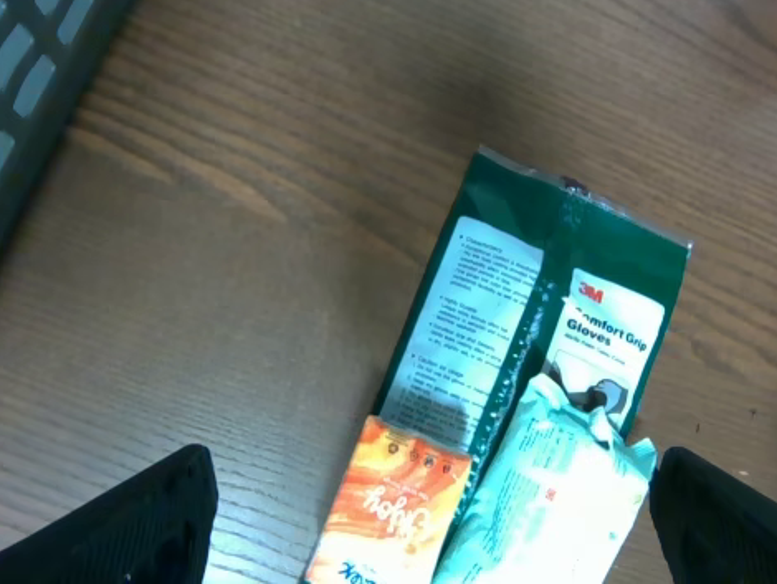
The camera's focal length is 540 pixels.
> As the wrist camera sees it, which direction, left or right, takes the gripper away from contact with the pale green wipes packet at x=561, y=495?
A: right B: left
B
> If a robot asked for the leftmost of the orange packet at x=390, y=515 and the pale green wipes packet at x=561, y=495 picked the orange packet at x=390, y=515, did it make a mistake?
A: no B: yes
A
